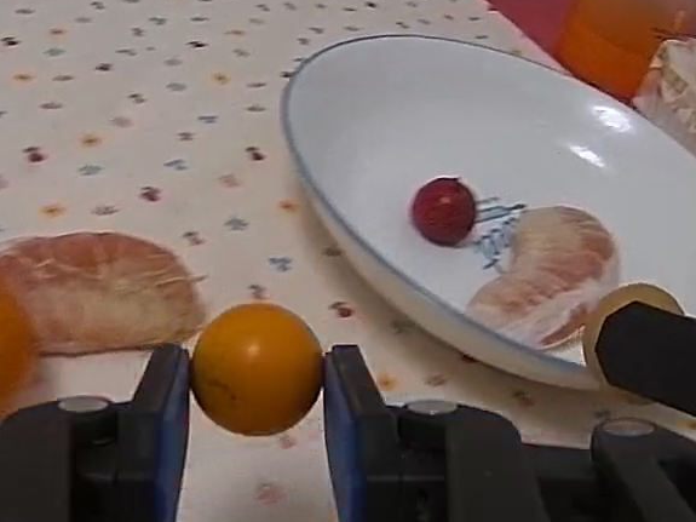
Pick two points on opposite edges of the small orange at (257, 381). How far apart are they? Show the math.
True span ≈ 2.2 cm
Endpoints: (257, 303), (257, 435)
Span in the image = 435 - 303 = 132 px
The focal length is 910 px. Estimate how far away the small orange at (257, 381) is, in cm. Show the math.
Distance = focal length * true span / span in the image = 910 * 2.2 / 132 = 15.2 cm
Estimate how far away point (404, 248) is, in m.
0.310
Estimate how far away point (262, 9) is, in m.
0.452
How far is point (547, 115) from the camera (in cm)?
38.5
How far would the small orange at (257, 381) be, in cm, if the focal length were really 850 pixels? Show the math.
Distance = focal length * true span / span in the image = 850 * 2.2 / 132 = 14.2 cm
